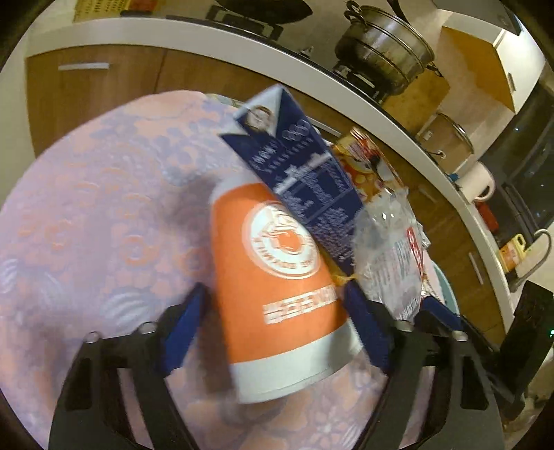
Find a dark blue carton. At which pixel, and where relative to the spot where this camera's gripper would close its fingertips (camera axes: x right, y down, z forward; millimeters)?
(311, 180), offset (18, -60, -26)

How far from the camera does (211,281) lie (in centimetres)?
12.7

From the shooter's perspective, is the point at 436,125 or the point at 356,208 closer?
the point at 356,208

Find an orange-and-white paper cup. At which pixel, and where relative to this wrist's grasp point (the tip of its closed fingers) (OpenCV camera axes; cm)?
(277, 277), offset (0.0, -1.3, -3.5)

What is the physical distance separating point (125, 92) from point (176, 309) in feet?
1.386

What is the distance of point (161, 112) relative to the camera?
18.9cm

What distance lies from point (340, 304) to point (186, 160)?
16.7 cm

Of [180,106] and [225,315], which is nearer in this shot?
[225,315]

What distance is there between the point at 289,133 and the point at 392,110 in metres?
1.113

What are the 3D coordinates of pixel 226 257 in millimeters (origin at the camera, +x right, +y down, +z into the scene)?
(-24, 14, 102)

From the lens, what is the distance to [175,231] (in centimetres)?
13.2

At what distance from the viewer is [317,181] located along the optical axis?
4.14 inches

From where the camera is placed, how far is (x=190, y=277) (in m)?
0.121

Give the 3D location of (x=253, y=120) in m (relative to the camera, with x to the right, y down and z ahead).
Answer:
(-0.011, -0.050, 0.089)

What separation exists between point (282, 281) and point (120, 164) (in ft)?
0.511

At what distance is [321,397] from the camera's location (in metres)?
0.112

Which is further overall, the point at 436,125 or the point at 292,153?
the point at 436,125

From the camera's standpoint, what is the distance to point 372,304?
8.4 cm

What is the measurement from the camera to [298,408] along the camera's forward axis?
10.2 centimetres
